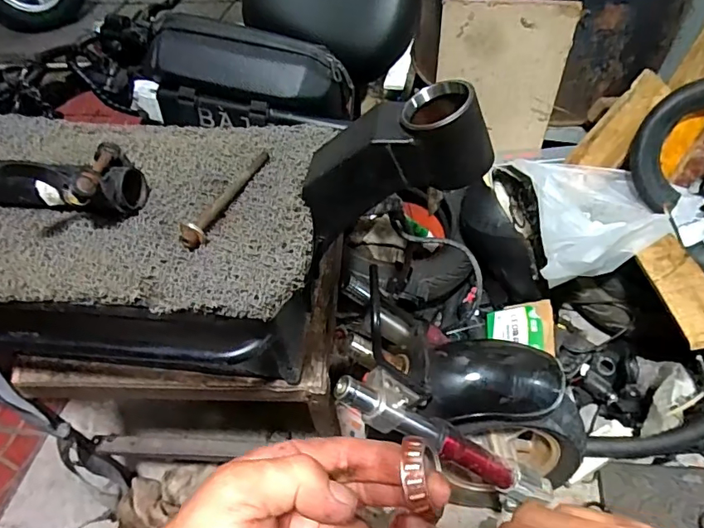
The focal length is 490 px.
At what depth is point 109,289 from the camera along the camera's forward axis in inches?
14.55

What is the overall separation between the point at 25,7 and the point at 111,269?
2.177m

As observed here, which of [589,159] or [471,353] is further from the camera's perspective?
[589,159]

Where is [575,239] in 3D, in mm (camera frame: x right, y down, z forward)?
(374, -41, 820)

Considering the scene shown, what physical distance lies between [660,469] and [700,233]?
1.295 ft

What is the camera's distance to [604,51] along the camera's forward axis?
0.905 metres

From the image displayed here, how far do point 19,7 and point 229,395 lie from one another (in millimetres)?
2185

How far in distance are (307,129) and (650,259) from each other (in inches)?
25.54

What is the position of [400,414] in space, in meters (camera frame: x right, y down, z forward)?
(0.052, 0.161, 0.524)

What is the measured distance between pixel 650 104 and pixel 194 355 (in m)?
0.894

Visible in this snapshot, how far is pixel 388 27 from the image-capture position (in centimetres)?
76.5

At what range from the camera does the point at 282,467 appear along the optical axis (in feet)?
0.748

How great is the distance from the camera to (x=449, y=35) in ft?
3.010

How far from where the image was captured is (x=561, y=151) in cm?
107.7

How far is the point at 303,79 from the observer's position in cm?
67.5

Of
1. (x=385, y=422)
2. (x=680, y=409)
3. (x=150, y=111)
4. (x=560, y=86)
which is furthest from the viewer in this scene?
(x=560, y=86)

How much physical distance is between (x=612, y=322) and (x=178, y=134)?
2.668 feet

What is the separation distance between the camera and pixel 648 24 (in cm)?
89.2

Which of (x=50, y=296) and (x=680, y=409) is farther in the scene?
(x=680, y=409)

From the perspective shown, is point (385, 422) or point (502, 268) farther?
point (502, 268)

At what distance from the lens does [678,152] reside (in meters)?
0.895

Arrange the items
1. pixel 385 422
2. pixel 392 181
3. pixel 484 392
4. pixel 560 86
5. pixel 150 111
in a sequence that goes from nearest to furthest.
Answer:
pixel 392 181 → pixel 385 422 → pixel 484 392 → pixel 150 111 → pixel 560 86

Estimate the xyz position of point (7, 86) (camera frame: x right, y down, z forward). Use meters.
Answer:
(-0.426, -0.220, 0.606)
